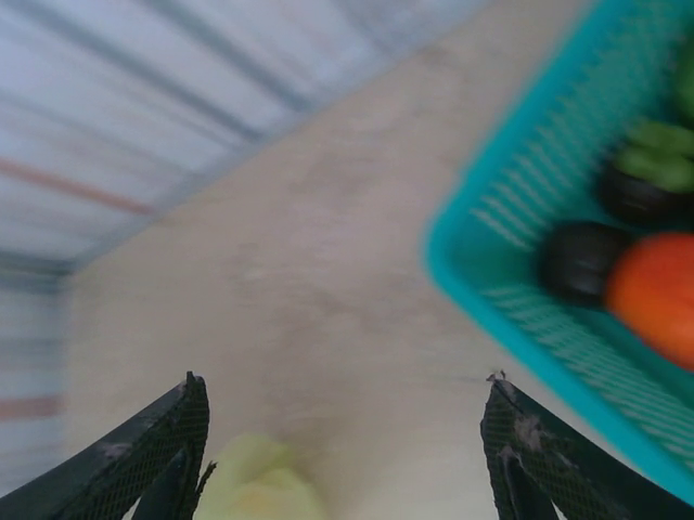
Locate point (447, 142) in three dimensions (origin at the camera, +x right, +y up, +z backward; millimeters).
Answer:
(96, 108, -400)

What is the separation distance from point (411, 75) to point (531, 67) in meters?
0.12

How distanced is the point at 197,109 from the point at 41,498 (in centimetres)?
54.4

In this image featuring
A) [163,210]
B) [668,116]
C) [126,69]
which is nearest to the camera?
[668,116]

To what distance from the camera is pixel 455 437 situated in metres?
0.35

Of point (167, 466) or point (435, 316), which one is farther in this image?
point (435, 316)

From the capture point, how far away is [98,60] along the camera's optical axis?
0.44 meters

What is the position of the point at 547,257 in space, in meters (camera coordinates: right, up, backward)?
(0.136, 0.000, -0.286)

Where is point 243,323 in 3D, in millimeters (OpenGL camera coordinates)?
(-121, -79, -512)

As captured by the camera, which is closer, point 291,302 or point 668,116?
point 668,116

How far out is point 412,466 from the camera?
14.33 inches

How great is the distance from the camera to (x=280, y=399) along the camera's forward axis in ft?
1.51

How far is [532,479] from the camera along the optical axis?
7.9 centimetres

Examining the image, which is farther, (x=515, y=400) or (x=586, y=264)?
(x=586, y=264)

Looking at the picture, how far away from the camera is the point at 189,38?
435 mm

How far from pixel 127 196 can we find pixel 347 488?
21.57 inches

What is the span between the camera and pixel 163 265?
2.071 feet

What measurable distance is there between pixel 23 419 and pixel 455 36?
90.4 centimetres

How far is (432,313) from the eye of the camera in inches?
14.91

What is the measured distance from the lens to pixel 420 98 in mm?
425

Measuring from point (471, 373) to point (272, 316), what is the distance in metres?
0.23

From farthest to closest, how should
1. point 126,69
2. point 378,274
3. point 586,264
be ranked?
point 126,69 → point 378,274 → point 586,264

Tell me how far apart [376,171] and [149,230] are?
0.41m
